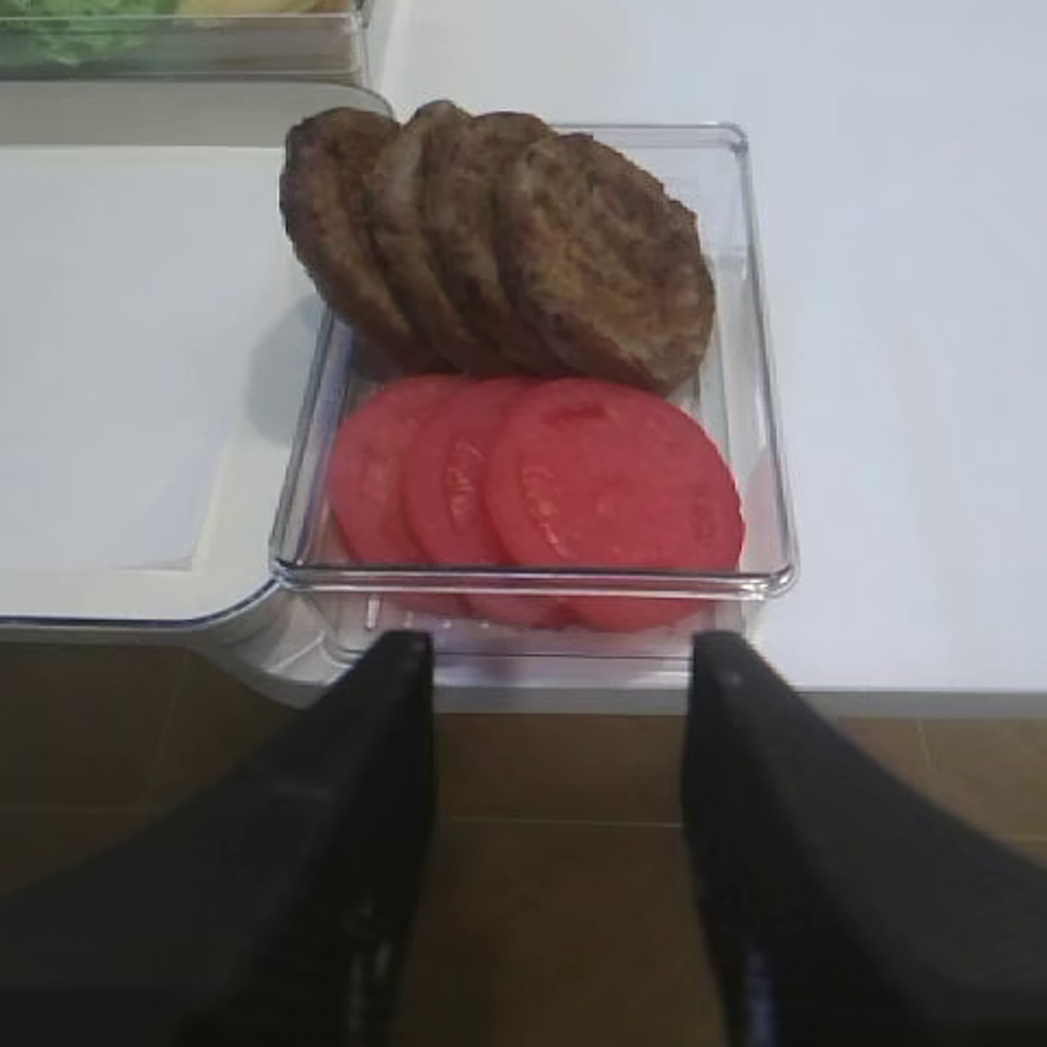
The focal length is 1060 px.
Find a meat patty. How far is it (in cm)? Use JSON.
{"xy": [605, 271], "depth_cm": 34.1}
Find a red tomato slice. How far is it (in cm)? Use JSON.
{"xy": [605, 478], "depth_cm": 31.3}
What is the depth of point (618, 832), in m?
1.073
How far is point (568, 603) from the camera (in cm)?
28.5
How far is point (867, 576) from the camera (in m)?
0.324
